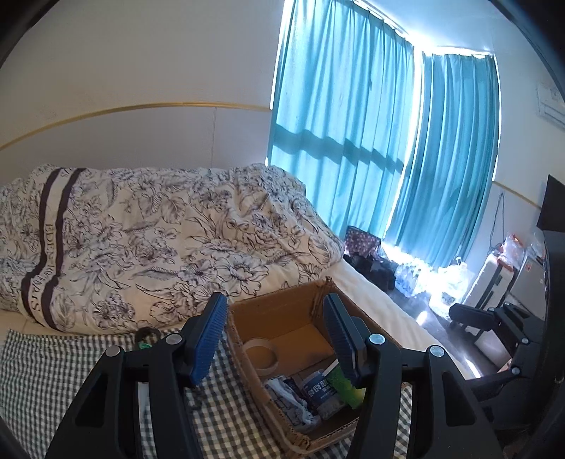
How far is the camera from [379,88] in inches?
53.04

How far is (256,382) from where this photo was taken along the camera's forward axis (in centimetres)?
24.5

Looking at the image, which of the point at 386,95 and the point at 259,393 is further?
the point at 386,95

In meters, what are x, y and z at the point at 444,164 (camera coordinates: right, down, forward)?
(1.649, -0.751, 1.524)

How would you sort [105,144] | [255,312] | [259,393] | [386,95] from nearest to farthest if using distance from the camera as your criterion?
1. [259,393]
2. [255,312]
3. [105,144]
4. [386,95]

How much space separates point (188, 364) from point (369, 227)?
2.302 metres

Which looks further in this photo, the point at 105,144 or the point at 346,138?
the point at 346,138

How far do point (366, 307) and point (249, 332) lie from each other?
36.8 centimetres

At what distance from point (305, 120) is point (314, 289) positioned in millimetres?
1270

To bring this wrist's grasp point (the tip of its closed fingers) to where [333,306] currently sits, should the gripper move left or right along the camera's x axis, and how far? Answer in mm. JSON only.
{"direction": "right", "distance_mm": 31}

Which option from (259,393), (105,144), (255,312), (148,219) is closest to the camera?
(259,393)

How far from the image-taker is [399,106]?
4.915 ft

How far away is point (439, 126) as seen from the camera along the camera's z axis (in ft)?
4.722

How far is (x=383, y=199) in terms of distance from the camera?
1975 mm

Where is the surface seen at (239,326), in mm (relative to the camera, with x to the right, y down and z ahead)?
(-65, 161, 391)

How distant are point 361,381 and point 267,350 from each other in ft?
1.370

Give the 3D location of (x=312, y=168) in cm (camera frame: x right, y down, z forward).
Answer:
(28.2, -53.6, 150.4)

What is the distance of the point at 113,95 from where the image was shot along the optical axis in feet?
2.309

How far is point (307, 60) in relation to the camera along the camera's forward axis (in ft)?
3.485

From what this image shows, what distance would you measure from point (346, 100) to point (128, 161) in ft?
4.983

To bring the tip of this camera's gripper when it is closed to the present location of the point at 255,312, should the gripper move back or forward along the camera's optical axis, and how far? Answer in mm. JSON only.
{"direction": "forward", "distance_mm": 262}

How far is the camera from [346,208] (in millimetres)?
1813

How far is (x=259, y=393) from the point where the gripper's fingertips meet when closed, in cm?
20.0

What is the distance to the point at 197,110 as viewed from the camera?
0.955m

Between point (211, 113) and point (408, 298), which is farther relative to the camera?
point (408, 298)

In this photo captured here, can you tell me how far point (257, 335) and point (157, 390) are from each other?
411 mm

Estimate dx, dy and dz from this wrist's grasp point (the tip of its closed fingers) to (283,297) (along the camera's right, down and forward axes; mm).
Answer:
(18, 72, 281)
